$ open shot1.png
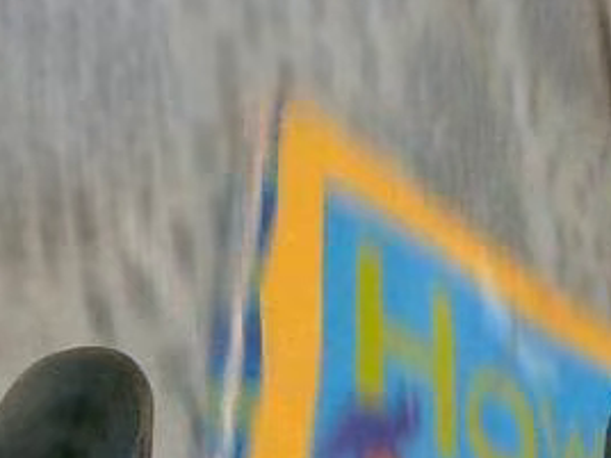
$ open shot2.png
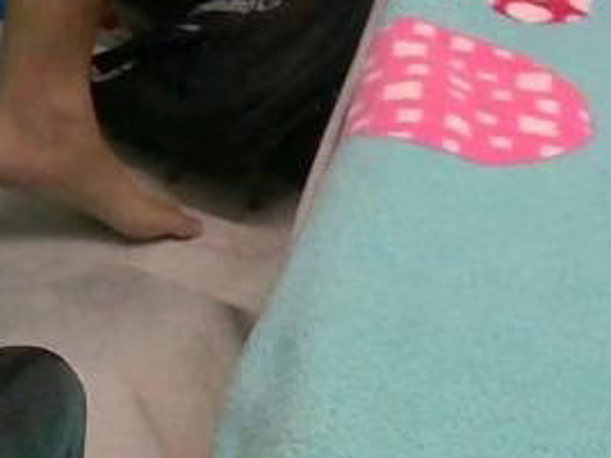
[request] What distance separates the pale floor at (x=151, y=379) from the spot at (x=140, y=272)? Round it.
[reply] It comes to 6 inches.
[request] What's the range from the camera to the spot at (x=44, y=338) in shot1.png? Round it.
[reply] The spot at (x=44, y=338) in shot1.png sits about 6 inches away.
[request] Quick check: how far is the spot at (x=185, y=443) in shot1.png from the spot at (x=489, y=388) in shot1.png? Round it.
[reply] About 4 inches.
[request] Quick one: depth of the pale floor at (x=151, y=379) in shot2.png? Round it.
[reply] Around 33 inches.
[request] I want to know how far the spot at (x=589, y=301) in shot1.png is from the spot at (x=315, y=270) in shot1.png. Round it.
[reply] Best guess: 5 inches.
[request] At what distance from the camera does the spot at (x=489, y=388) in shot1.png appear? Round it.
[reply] It's 9 inches away.
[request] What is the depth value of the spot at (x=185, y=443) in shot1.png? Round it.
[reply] It's roughly 6 inches from the lens.
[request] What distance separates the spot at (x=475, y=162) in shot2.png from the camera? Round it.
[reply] Roughly 15 inches from the viewpoint.
